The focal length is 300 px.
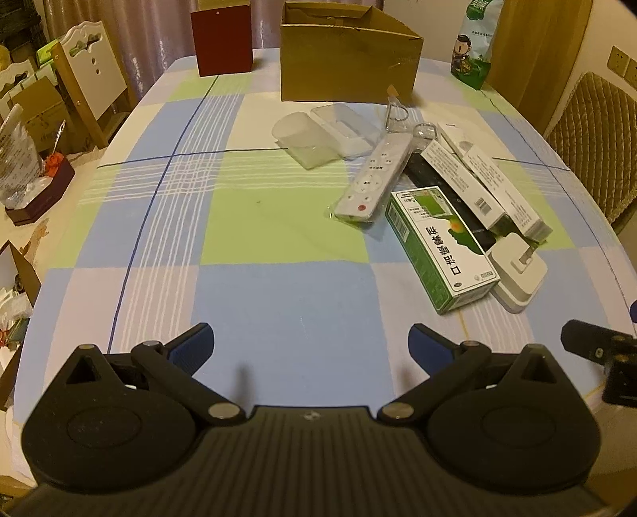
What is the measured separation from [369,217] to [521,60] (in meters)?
0.89

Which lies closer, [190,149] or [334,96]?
[190,149]

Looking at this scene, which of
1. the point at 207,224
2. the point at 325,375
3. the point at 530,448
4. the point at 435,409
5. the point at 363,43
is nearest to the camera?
the point at 530,448

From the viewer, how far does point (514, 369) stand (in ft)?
0.22

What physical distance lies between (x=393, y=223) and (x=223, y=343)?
179 millimetres

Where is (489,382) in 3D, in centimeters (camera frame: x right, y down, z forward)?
(5.8, 4.2, 7.8)

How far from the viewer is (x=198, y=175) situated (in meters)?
0.31

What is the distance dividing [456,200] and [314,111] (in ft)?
0.71

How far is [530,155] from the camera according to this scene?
15.10 inches

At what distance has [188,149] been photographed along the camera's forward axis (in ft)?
1.11

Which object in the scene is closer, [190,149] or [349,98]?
[190,149]

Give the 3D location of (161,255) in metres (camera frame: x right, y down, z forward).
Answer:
(-0.135, 0.001, 0.244)

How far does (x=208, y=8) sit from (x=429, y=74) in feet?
1.59

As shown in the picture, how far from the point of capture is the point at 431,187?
0.869ft

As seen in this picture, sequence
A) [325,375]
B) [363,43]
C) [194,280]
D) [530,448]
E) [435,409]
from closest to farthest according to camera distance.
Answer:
[530,448]
[435,409]
[325,375]
[194,280]
[363,43]

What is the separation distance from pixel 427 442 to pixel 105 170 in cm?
43.4

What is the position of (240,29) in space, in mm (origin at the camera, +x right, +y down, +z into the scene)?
(-129, -406, 413)

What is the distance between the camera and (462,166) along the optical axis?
276 millimetres

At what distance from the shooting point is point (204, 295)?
223 millimetres

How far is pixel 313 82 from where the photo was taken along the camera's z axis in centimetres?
38.9

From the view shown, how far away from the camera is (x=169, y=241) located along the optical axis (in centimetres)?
25.3

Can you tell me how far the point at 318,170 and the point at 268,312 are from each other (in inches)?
6.77

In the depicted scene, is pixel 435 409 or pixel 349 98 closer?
pixel 435 409
